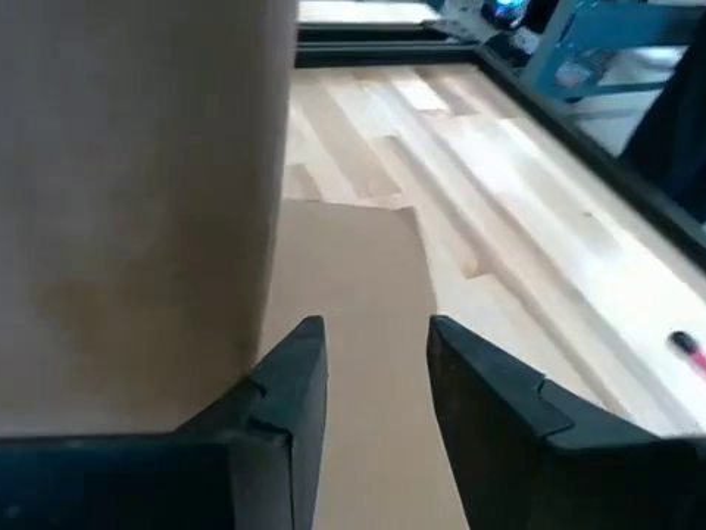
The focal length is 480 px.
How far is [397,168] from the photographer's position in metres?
0.451

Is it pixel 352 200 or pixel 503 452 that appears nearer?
pixel 503 452

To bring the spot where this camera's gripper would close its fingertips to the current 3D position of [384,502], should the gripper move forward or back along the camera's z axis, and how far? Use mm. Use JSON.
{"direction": "forward", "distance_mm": 128}

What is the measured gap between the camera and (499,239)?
410 mm

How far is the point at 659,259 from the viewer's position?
0.435 meters

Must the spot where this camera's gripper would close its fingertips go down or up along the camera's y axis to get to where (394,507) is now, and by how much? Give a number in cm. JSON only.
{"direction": "down", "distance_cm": 10.3}

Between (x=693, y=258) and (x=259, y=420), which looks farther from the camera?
(x=693, y=258)

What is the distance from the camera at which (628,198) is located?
488 millimetres

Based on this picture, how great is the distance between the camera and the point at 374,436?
0.849 ft

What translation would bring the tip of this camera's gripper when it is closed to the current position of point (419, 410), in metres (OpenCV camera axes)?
(0.030, 0.065, 0.167)

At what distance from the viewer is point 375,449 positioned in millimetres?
254

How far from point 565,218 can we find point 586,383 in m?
0.182

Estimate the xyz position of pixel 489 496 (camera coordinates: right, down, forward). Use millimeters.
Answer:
(22, 38, 78)

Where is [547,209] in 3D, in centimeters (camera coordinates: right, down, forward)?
(18.5, -5.2, 45.5)

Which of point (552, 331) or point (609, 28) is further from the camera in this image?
point (609, 28)

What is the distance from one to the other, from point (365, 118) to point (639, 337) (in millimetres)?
323

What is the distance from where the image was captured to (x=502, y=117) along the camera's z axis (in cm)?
56.6

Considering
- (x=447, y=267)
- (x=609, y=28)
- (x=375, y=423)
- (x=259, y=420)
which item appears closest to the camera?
(x=259, y=420)

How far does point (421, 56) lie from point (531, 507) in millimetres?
630

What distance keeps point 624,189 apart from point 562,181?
0.209ft

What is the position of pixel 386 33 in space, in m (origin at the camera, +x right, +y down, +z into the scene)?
(0.043, -0.303, 0.622)

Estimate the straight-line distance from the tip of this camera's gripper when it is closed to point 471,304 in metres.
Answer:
0.256

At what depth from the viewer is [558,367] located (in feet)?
1.079

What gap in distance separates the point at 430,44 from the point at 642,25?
3.336 ft

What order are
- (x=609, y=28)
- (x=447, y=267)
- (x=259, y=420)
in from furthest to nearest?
(x=609, y=28)
(x=447, y=267)
(x=259, y=420)

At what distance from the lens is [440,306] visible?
1.130 feet

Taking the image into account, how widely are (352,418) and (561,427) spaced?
212 mm
